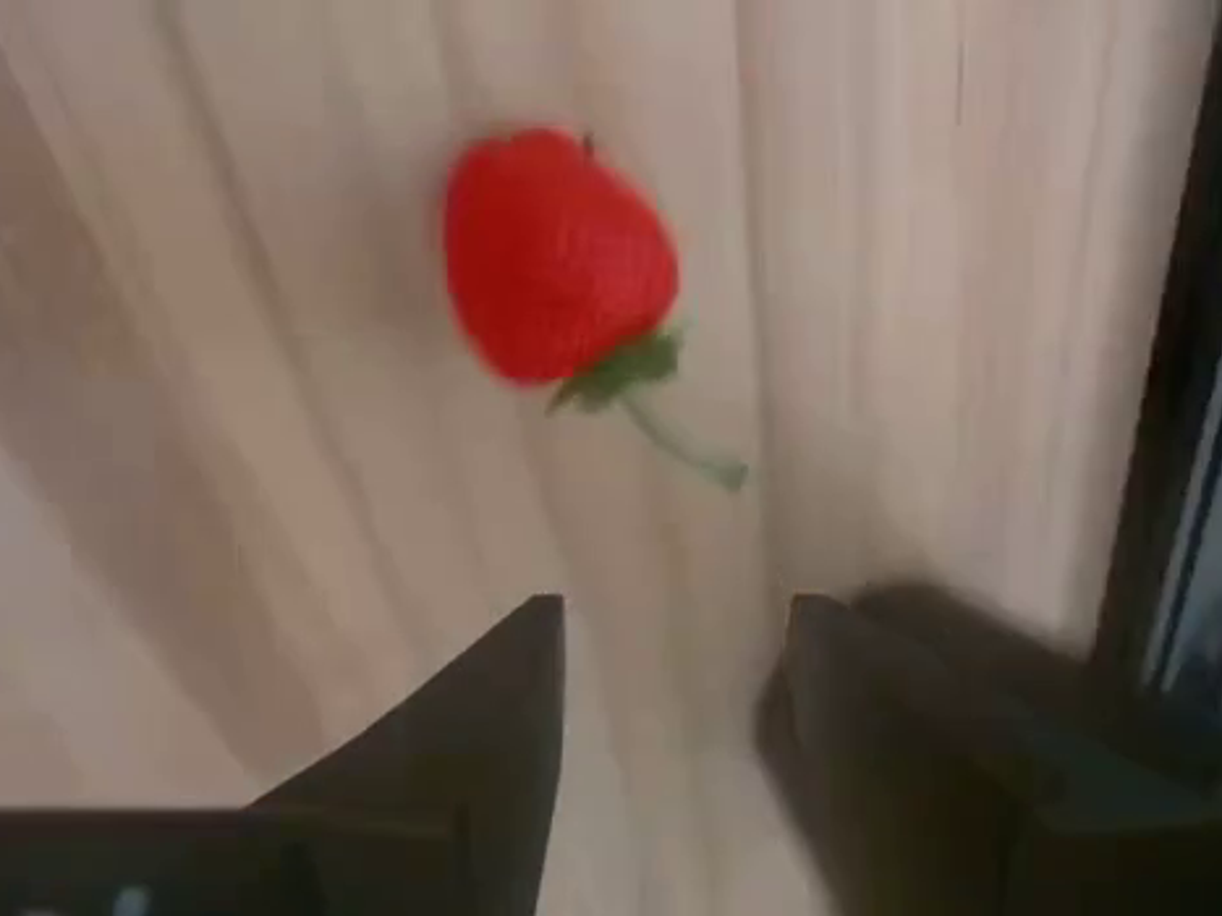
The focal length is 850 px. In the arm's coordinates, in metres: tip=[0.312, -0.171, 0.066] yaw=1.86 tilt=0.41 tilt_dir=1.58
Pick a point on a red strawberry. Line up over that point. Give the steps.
Red strawberry: at (558, 257)
Going straight down, the gripper lands at: (507, 401)
Offset right in the image ≈ 0.000 m
Offset up in the image ≈ 0.036 m
Image right, in the arm's axes = (cos(yaw), sin(yaw)) = (cos(1.86), sin(1.86)) = (-0.285, 0.958)
Image up, in the arm's axes = (-sin(yaw), cos(yaw)) = (-0.958, -0.285)
Move = offset right × image right + offset up × image up = 0.000 × (-0.285, 0.958) + 0.036 × (-0.958, -0.285) = (-0.034, -0.010) m
New position = tip + move = (0.312, -0.171) + (-0.034, -0.010) = (0.278, -0.181) m
Length of the move = √((-0.034)² + (-0.010)²) = 0.035 m
Lined up to begin with (within 0.02 m)? 0.035 ≥ 0.02, so no
